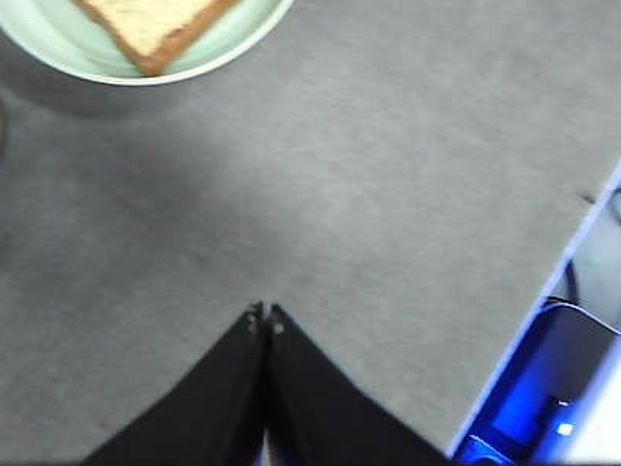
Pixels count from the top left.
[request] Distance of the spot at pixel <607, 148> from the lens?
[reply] It's roughly 0.390 metres from the lens.
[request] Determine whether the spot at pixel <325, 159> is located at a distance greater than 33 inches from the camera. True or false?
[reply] false
